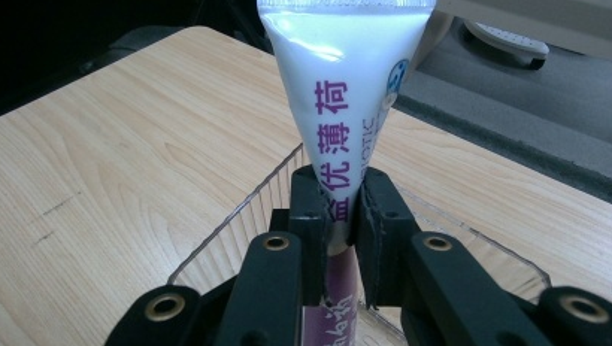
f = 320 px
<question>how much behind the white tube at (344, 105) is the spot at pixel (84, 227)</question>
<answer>6.5 inches</answer>
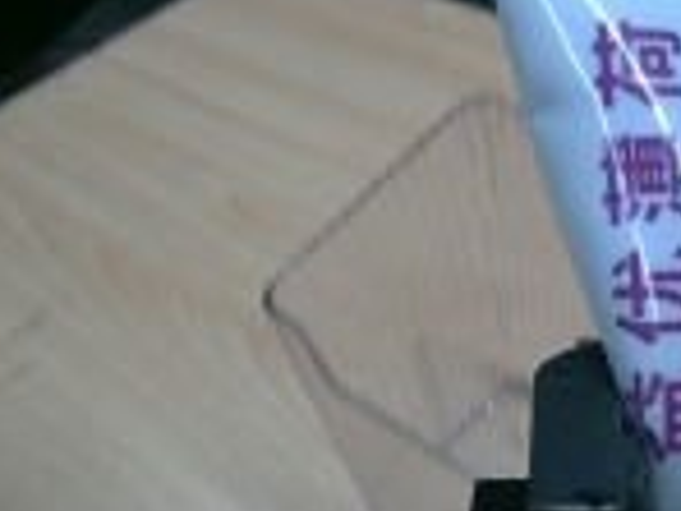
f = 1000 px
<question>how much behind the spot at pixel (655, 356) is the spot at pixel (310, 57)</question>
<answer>18.2 inches</answer>
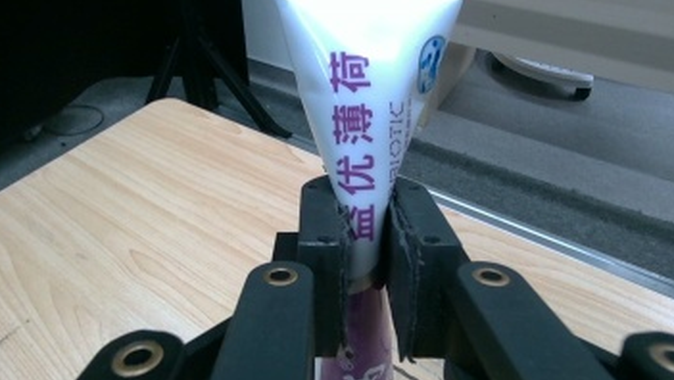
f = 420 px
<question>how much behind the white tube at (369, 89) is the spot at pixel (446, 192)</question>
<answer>44.6 inches</answer>
